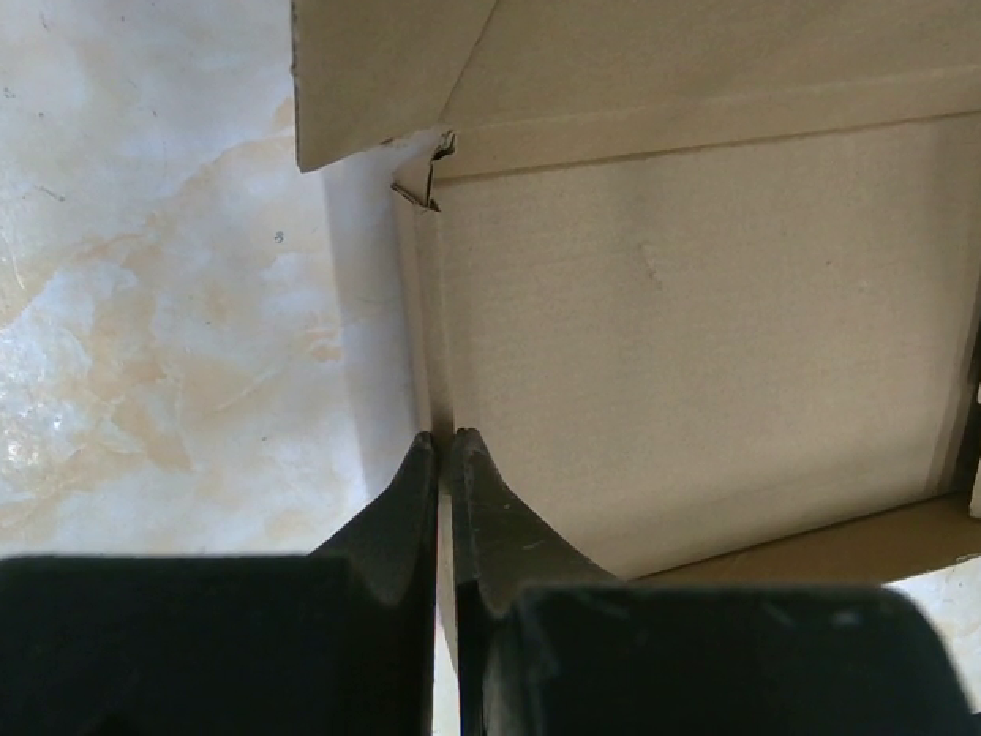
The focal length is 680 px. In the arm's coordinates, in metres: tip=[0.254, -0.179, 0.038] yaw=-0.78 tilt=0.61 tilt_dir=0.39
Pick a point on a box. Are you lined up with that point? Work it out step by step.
Box: at (743, 160)
Spot straight below the gripper: (428, 411)
Offset right in the image ~ 0.084 m
Offset up in the image ~ 0.059 m
Image right, in the arm's axes = (cos(yaw), sin(yaw)) = (cos(-0.78), sin(-0.78)) = (0.711, -0.703)
Image up, in the arm's axes = (-sin(yaw), cos(yaw)) = (0.703, 0.711)
Move = offset right * image right + offset up * image up = 0.084 * (0.711, -0.703) + 0.059 * (0.703, 0.711) = (0.101, -0.017) m
Goal = tip + move = (0.254, -0.179) + (0.101, -0.017) = (0.355, -0.196) m
Length of the move = sqrt(0.101**2 + (-0.017)**2) = 0.102 m
Lined up (within 0.02 m)? 0.102 >= 0.02, so no
